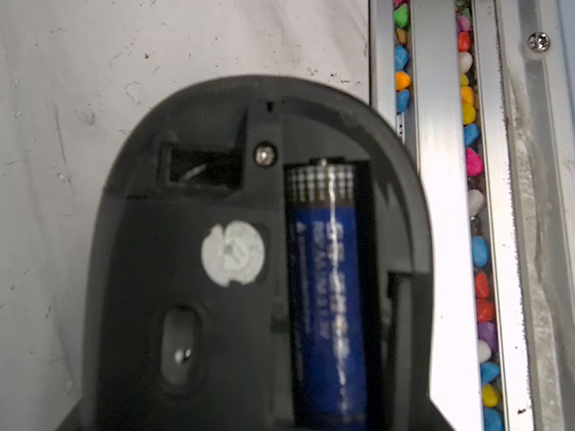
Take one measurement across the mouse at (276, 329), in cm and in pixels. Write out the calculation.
True size: about 5.6 cm
Opposite edges: (86, 323), (429, 335)
Size in the image = sqrt((429 - 86)^2 + (335 - 323)^2) = 343 px
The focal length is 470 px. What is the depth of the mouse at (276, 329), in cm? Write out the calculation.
Depth = focal length * true size / size in the image = 470 * 5.6 / 343 = 7.7 cm
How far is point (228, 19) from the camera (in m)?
0.232
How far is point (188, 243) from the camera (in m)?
0.078
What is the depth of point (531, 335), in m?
0.192
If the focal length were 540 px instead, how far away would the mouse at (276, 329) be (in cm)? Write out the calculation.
Depth = focal length * true size / size in the image = 540 * 5.6 / 343 = 8.8 cm
